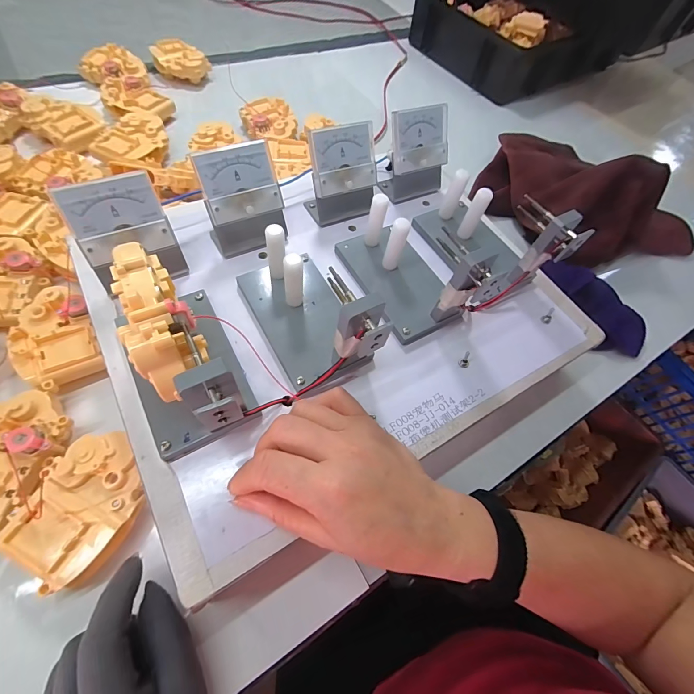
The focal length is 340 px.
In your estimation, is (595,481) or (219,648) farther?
(595,481)

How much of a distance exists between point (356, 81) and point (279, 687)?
3.028 feet

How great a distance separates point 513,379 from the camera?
293 mm

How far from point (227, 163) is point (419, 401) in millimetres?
248

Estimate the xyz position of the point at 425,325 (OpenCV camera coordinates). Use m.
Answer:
(0.068, -0.018, 0.297)

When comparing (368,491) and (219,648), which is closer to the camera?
(368,491)

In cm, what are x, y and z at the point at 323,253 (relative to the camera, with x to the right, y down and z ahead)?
(-2.3, -9.2, 33.6)

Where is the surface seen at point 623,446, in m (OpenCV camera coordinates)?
(0.817, 0.294, 1.015)

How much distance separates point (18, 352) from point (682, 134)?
1.211 meters

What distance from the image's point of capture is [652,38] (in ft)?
2.000

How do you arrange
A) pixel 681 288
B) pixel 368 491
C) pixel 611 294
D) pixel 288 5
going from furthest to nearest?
pixel 288 5 → pixel 681 288 → pixel 611 294 → pixel 368 491

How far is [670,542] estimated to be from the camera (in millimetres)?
940

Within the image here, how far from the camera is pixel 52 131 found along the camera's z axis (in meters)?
0.433

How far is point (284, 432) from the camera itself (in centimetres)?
19.7

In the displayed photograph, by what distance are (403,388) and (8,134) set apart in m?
0.593

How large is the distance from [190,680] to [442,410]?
23.6cm

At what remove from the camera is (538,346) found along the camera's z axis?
31.4 cm

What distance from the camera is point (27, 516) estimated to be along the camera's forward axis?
236 mm

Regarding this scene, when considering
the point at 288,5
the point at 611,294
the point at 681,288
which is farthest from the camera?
the point at 288,5

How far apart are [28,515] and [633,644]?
414 millimetres

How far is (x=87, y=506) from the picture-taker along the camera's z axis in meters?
0.245

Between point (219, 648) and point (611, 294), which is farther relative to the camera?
point (611, 294)

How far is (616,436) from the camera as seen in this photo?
102.5 centimetres
